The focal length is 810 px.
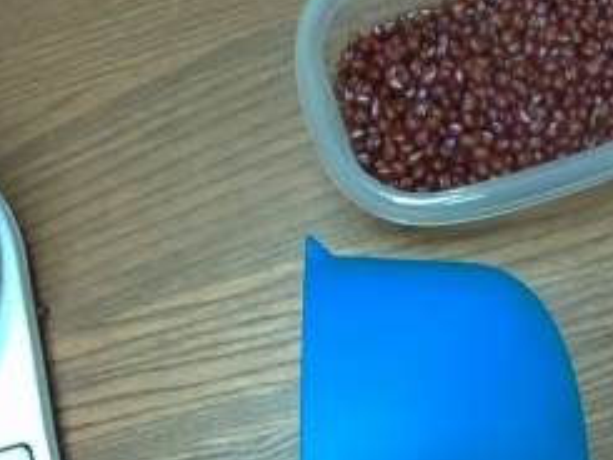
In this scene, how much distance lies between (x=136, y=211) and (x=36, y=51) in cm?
10.6

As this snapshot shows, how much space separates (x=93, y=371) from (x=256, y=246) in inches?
3.72

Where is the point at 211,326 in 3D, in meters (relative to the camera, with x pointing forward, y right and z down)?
(0.373, -0.043, 0.044)

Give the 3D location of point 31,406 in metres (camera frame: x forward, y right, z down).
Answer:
(0.352, -0.119, 0.077)

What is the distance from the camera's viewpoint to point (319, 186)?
384 millimetres

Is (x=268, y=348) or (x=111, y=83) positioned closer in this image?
(x=268, y=348)

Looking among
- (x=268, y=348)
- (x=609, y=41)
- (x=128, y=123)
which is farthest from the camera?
(x=128, y=123)

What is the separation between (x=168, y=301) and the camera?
14.92 inches

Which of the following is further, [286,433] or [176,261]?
[176,261]

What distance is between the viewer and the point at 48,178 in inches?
15.94

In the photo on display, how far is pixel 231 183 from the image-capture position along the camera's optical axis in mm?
390

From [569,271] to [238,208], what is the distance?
0.154 metres

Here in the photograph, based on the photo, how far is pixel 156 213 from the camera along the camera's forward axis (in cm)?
39.2

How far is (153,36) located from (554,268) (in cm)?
22.8

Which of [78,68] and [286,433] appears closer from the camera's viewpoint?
[286,433]

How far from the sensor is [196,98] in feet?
1.330

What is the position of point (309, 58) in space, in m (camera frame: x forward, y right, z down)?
(0.322, 0.001, -0.067)

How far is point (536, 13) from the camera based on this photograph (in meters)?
0.345

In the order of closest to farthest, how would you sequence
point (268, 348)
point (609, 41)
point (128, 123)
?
point (609, 41)
point (268, 348)
point (128, 123)

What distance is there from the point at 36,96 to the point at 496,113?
0.766 feet

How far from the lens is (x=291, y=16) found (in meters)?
0.410

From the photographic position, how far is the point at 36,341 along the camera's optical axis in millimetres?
367
